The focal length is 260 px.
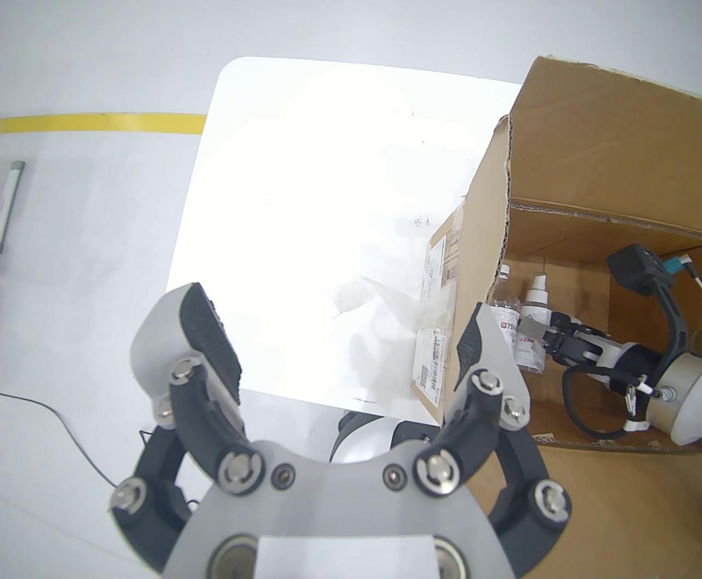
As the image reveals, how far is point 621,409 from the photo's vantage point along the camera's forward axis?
341 mm

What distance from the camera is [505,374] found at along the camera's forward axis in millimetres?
90

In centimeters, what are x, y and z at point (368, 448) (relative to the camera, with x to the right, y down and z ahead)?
(6.9, 42.0, 68.8)

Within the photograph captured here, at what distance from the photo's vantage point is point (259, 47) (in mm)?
1145

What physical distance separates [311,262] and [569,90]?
0.348 metres

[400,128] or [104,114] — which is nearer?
[400,128]

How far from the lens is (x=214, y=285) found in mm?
433

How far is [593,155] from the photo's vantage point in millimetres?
202

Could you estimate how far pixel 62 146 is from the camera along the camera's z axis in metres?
1.173

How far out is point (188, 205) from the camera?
447 mm

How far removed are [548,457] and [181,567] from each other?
0.990ft

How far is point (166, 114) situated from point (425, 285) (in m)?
1.460

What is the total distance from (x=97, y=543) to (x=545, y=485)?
1778 mm

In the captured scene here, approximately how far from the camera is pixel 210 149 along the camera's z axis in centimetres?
45.4

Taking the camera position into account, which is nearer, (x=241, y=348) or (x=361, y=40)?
(x=241, y=348)

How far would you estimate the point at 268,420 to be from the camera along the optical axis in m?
1.003

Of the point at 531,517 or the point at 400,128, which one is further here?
the point at 400,128

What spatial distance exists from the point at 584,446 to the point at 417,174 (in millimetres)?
410

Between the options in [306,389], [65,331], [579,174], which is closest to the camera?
[579,174]

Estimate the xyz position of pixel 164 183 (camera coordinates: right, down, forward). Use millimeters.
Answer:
(-787, -475, 1122)

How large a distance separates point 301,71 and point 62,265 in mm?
1394

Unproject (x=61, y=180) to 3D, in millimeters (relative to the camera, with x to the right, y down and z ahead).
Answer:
(-1360, -531, 1152)

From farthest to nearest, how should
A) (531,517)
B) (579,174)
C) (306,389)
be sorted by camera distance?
1. (306,389)
2. (579,174)
3. (531,517)
